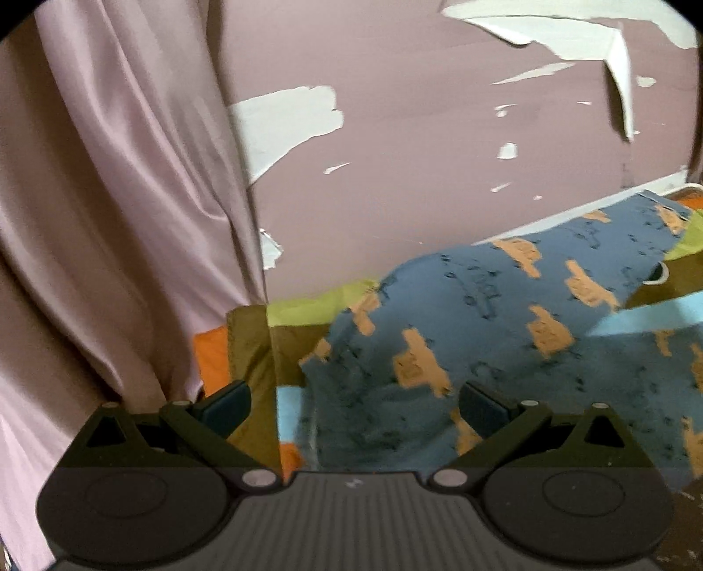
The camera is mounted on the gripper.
The pink curtain located at (110, 220) lies at roughly 0.266 m from the camera.
Ranking the point at (383, 355) and the point at (349, 215) by depth, the farther comes out as the point at (349, 215).
Relative to the brown patterned bedspread located at (255, 352), the point at (363, 220) is further back by 0.057 m.
Measured from the camera, the point at (131, 153) is 0.214 m away.
The distance between the camera and the point at (209, 225) comes out to 0.298 m.
